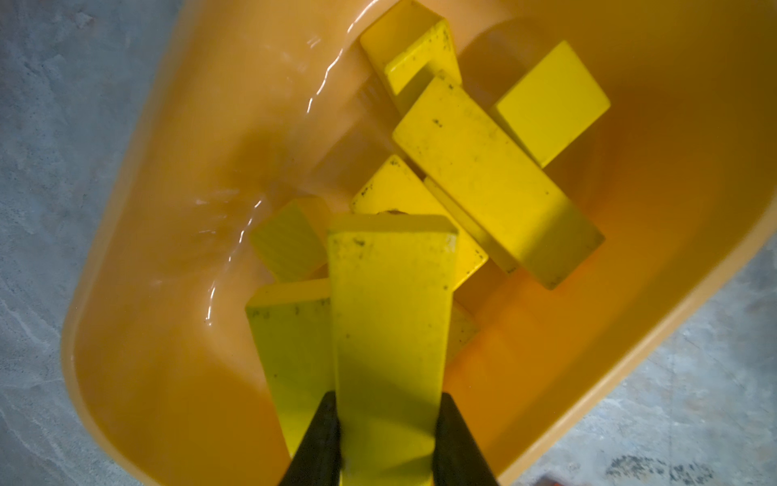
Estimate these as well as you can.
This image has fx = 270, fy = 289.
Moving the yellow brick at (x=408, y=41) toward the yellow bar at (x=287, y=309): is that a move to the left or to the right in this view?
left
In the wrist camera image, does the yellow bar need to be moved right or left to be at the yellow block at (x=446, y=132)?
right
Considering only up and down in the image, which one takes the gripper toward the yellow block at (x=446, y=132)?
up
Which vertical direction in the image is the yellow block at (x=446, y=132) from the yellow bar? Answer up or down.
up
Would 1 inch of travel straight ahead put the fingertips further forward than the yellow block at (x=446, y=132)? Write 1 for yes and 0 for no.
0
